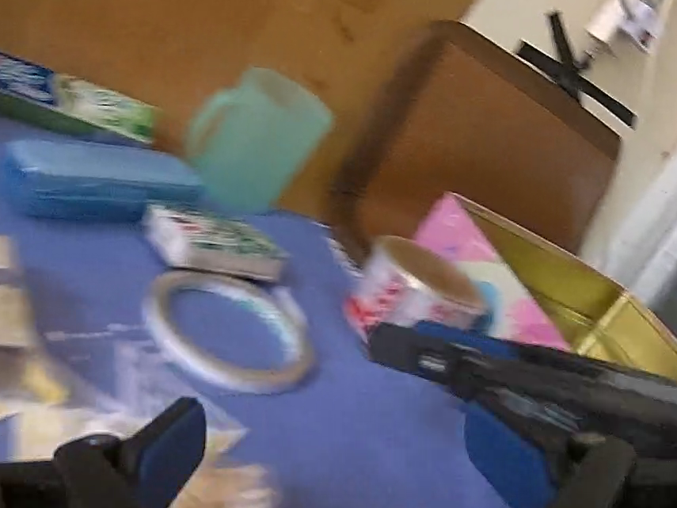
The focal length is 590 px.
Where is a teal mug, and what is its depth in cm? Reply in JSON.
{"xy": [256, 131], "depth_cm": 41.9}
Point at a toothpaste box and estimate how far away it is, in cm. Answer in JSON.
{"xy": [19, 89], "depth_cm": 36.4}
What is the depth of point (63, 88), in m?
0.392
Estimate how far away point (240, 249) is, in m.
0.332
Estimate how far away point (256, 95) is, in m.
0.404
